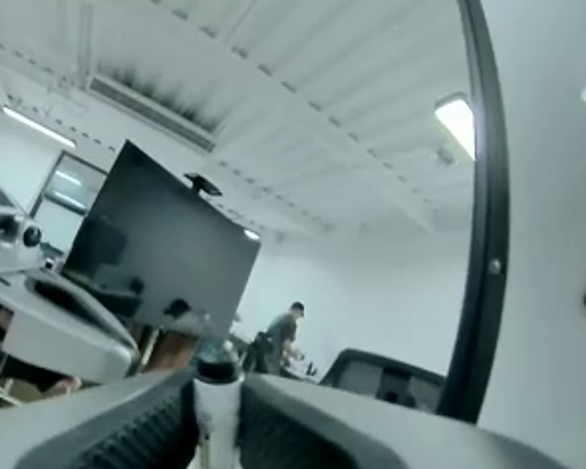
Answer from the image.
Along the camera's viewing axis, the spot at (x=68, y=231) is 136.2 inches out.
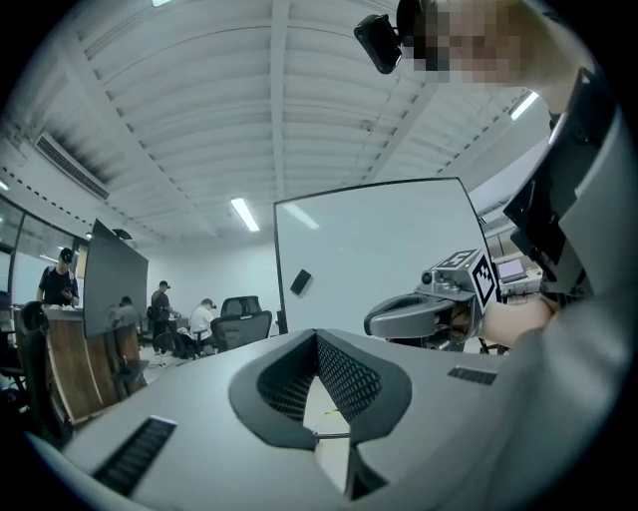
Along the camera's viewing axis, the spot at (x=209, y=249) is 133.0 inches out.
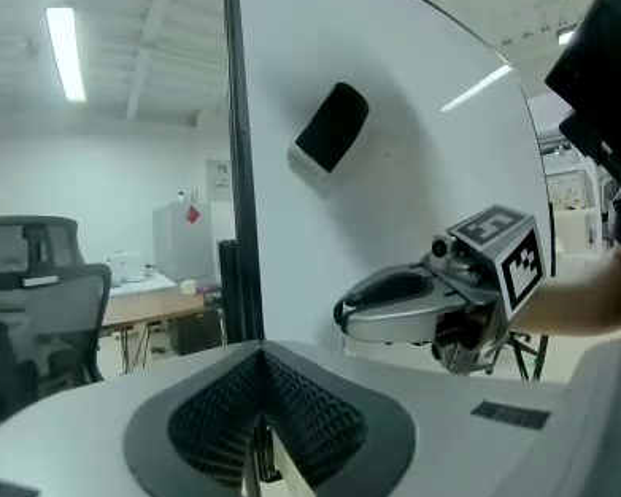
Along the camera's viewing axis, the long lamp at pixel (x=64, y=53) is 30.8 inches out.
